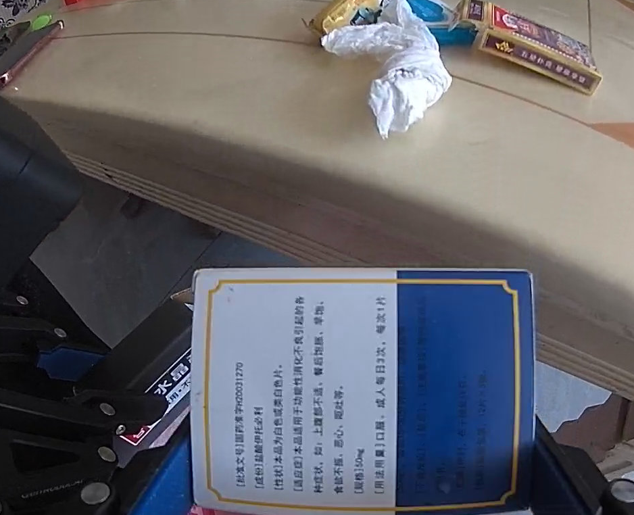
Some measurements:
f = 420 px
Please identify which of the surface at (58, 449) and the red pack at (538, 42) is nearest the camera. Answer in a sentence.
In the comparison between the surface at (58, 449) and the red pack at (538, 42), the closer to the camera is the surface at (58, 449).

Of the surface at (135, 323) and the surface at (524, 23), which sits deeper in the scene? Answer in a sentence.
As for the surface at (135, 323) and the surface at (524, 23), the farther away is the surface at (135, 323).

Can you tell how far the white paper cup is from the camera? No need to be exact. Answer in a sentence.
I don't see a white paper cup.

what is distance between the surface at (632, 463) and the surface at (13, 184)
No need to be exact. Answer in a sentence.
The estimated distance from the surface at (13, 184) to the surface at (632, 463) is 0.45 meters.

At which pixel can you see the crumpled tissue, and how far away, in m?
(399, 63), 0.19 meters

